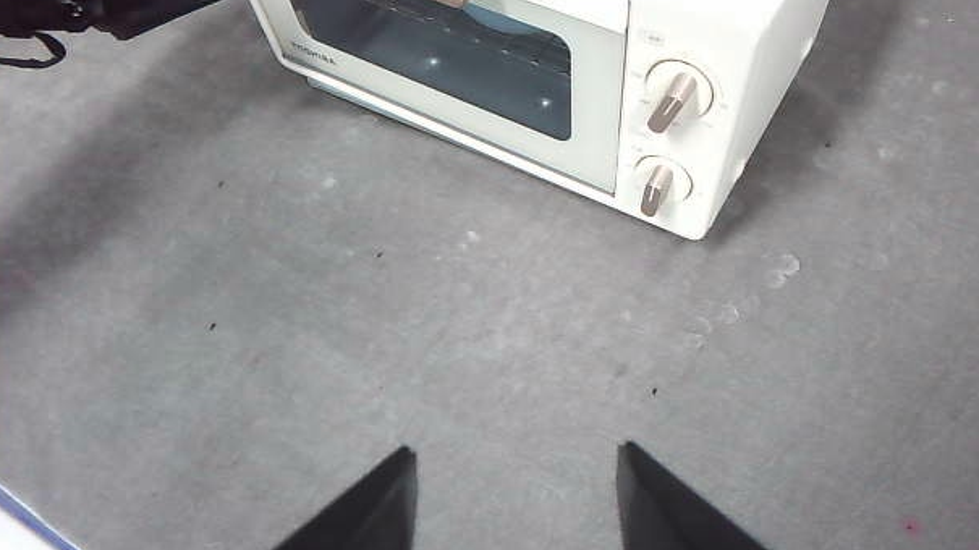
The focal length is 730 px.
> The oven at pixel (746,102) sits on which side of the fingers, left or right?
Right
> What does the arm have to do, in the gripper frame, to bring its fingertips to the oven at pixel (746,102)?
118 millimetres to the right / 28 millimetres up / 278 millimetres forward
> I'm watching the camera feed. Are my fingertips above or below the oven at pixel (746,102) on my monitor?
Below
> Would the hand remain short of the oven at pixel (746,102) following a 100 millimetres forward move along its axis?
Yep
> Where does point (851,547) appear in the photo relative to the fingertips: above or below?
Below
